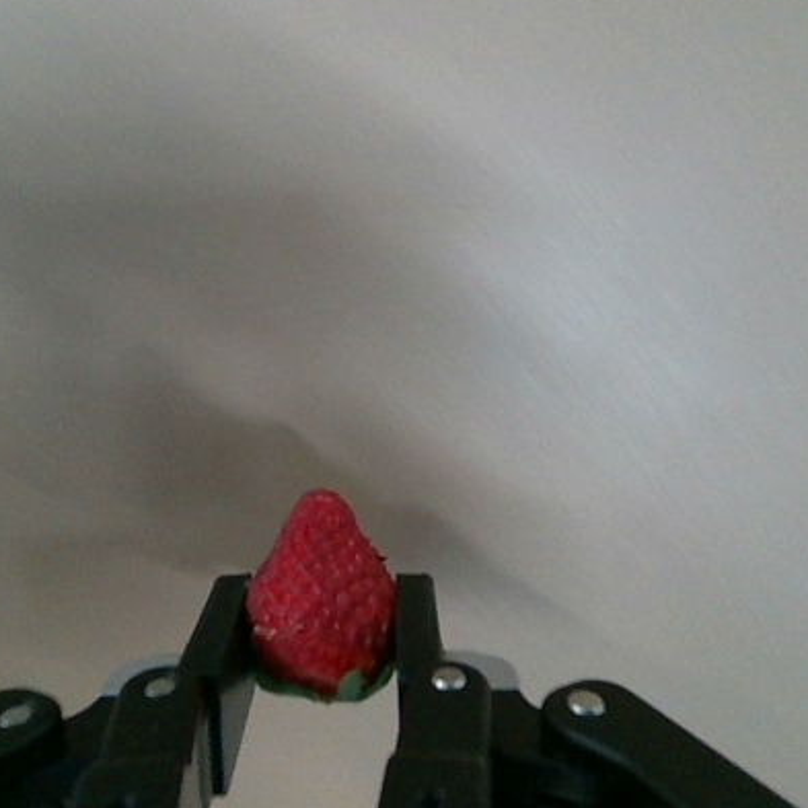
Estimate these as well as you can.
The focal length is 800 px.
Query: Before I do anything, I need to know how wide the red strawberry at (319, 599) is.
Options: 4.5 centimeters | 2.7 centimeters
Result: 2.7 centimeters
Query: Need depth of the red strawberry at (319, 599) from the camera.
Options: 6.9 centimeters | 14.0 centimeters | 4.8 centimeters | 9.8 centimeters
Result: 14.0 centimeters
